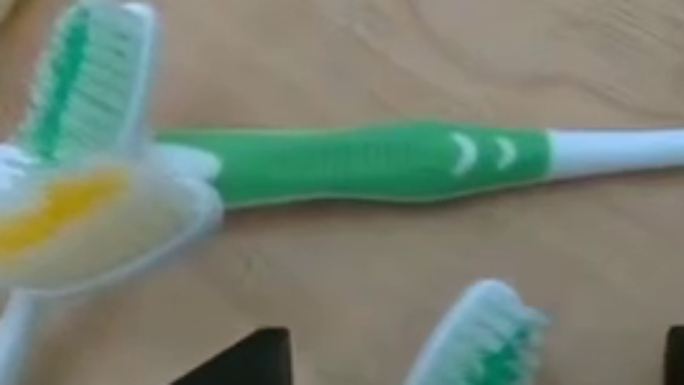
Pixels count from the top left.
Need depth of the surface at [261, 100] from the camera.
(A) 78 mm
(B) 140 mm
(B) 140 mm
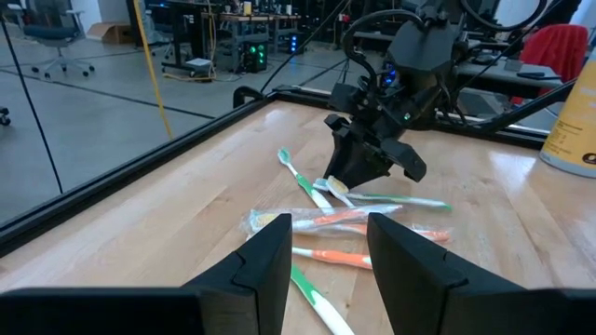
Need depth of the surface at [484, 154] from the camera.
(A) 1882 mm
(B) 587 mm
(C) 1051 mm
(B) 587 mm
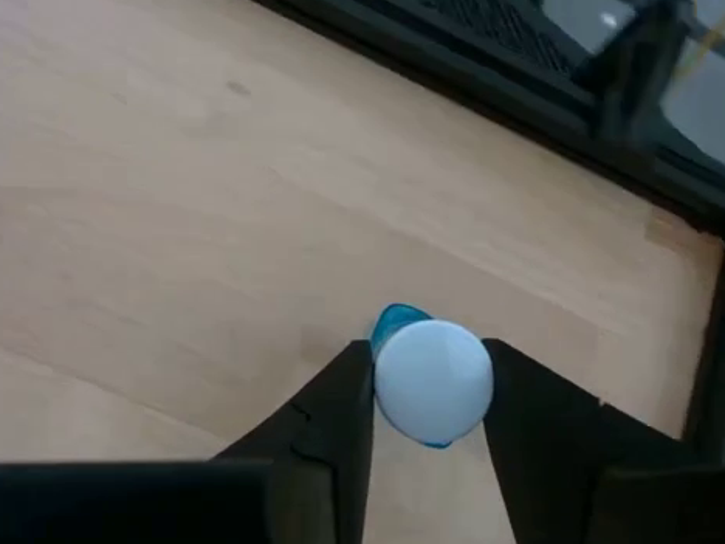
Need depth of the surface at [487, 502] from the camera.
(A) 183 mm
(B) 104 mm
(A) 183 mm
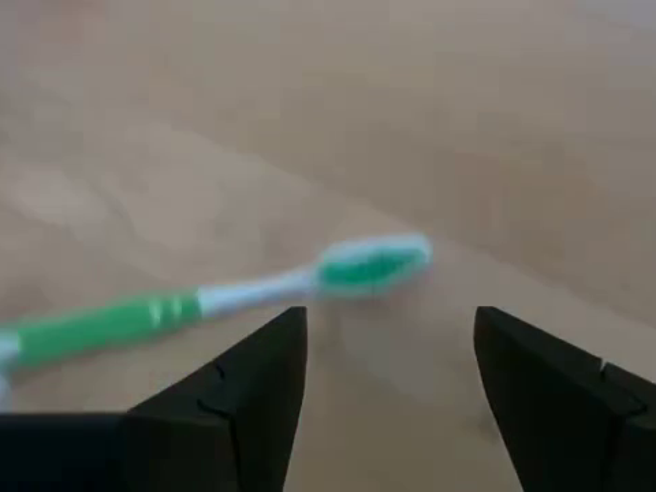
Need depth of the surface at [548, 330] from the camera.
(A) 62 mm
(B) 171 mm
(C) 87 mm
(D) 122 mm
(D) 122 mm
